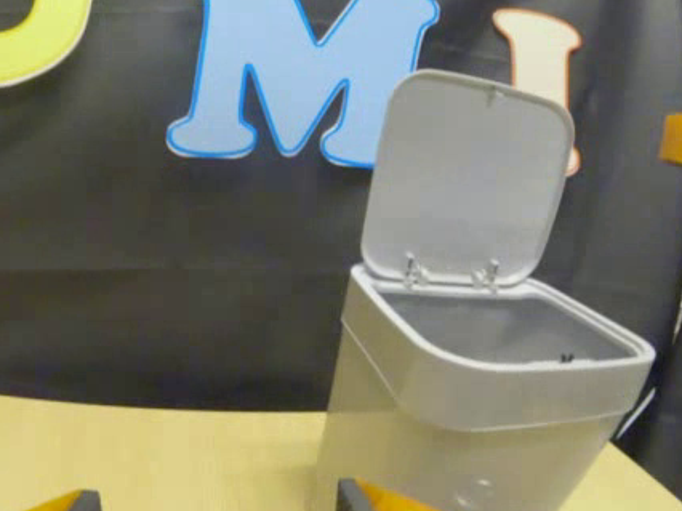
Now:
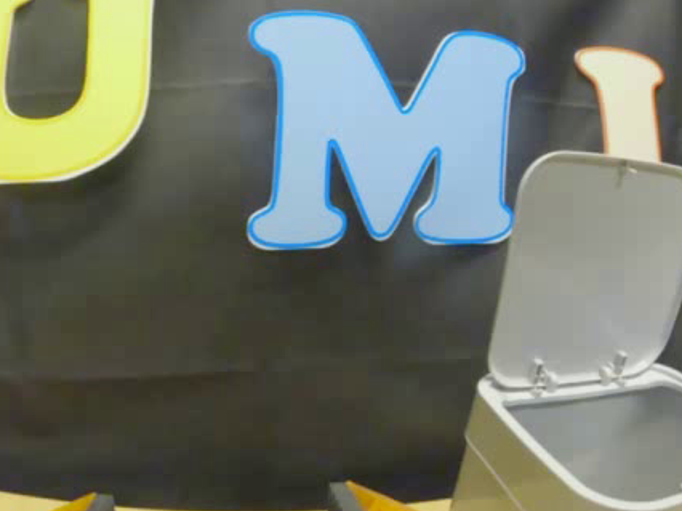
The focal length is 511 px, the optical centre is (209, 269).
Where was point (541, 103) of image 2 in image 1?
[453, 51]
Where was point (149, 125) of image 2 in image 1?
[87, 43]
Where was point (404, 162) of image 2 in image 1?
[314, 89]
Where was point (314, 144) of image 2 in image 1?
[232, 66]
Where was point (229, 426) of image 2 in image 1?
[139, 322]
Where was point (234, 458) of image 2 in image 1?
[143, 354]
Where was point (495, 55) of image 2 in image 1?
[411, 4]
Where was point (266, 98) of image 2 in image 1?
[193, 25]
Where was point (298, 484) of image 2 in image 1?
[205, 382]
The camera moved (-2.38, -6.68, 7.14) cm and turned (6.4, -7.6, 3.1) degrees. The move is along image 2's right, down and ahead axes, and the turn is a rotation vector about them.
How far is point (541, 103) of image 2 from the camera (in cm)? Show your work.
Same point in image 1: (453, 51)
Lens distortion: too large to triangulate
Estimated depth ≈ 61.4 cm
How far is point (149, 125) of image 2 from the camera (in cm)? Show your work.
Same point in image 1: (87, 43)
Lens distortion: too large to triangulate
Estimated depth ≈ 60.5 cm
